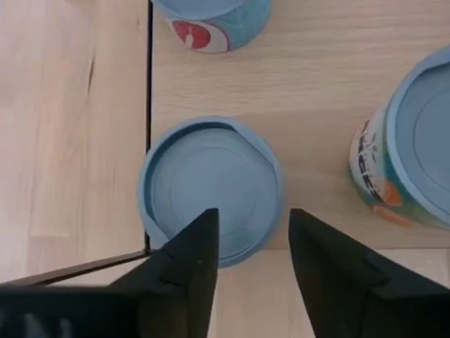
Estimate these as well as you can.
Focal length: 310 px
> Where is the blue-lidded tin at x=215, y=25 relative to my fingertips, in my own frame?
Left 0.016 meters, then up 0.071 meters, then forward 0.070 meters
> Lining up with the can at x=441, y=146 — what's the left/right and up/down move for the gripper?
Right 0.058 meters, then up 0.030 meters
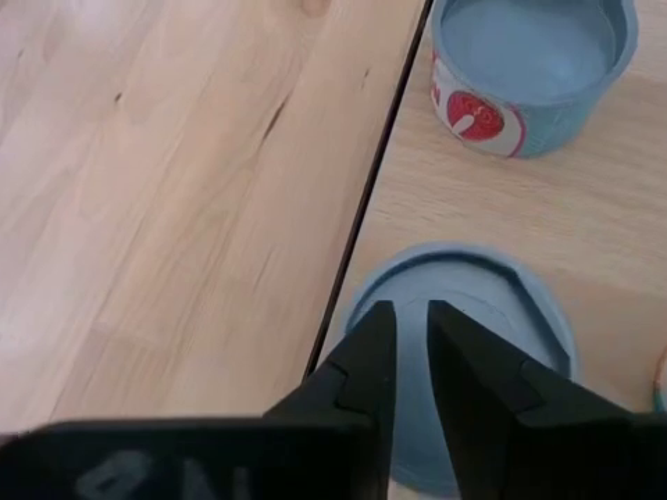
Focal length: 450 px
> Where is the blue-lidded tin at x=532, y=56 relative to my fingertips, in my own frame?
Right 0.045 meters, then up 0.065 meters, then forward 0.071 meters
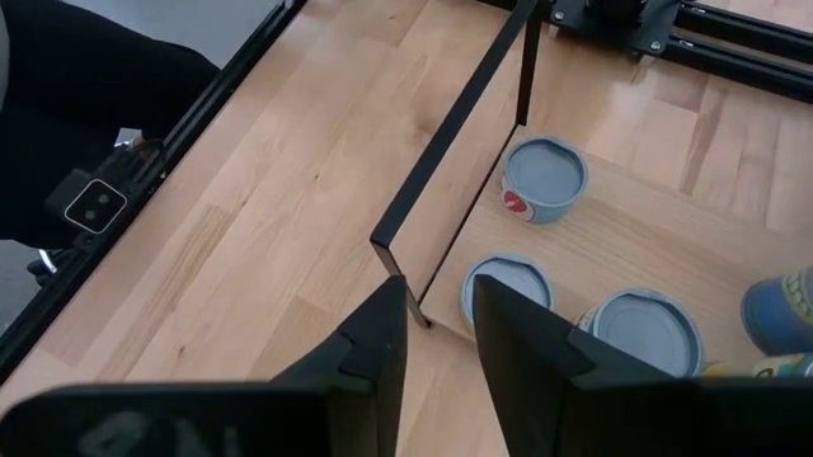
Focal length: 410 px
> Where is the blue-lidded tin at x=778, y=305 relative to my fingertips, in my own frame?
Right 0.244 meters, then down 0.090 meters, then forward 0.144 meters
